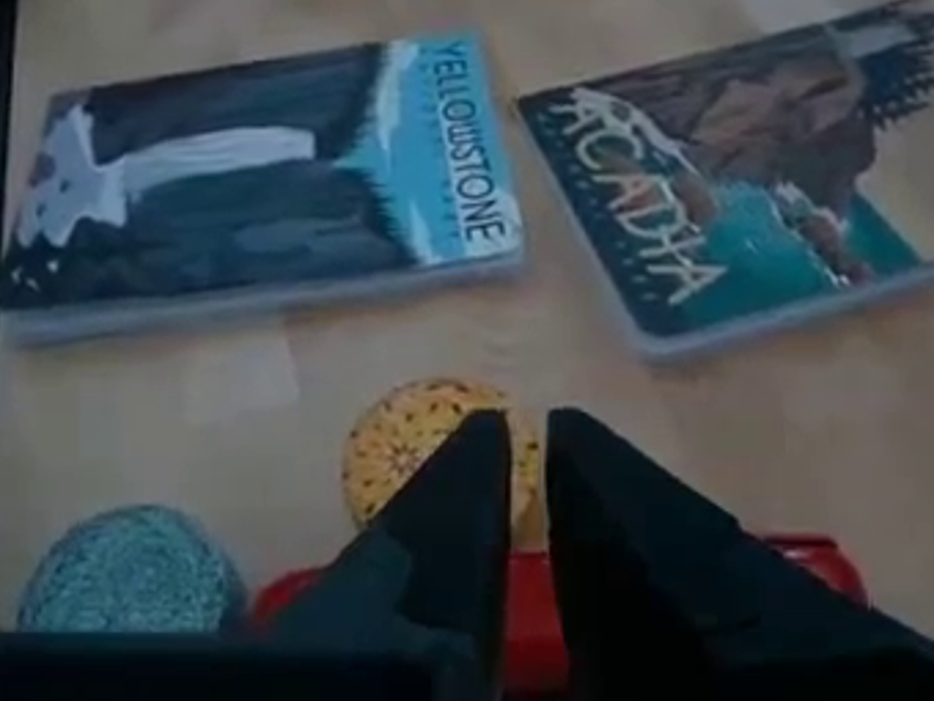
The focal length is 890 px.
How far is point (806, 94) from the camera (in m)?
0.42
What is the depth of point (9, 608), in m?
0.30
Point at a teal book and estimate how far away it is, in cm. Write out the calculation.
Pixel: (276, 182)
Opposite edges: (14, 221), (504, 150)
Size in pixels = sqrt((504 - 14)^2 + (221 - 150)^2) = 495 px
Physical size: about 21.9 cm
Distance from the camera = focal length * physical size / size in pixels = 890 * 21.9 / 495 = 39.4 cm
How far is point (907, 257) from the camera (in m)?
0.35
